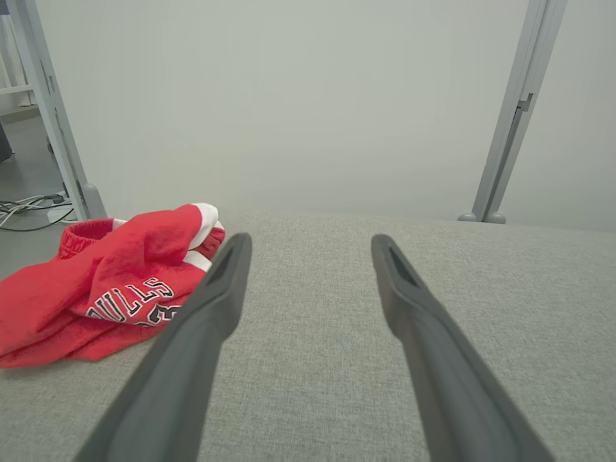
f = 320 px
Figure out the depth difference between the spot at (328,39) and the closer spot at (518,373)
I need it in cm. 37.0 cm
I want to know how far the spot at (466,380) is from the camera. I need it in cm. 5.8 cm
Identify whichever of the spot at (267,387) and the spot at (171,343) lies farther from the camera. The spot at (267,387)
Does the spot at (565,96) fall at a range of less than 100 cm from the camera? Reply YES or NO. YES
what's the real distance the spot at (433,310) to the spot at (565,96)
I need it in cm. 73.4 cm
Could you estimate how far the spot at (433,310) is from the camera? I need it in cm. 7.3 cm
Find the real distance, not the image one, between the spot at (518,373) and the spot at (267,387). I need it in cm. 17.3 cm
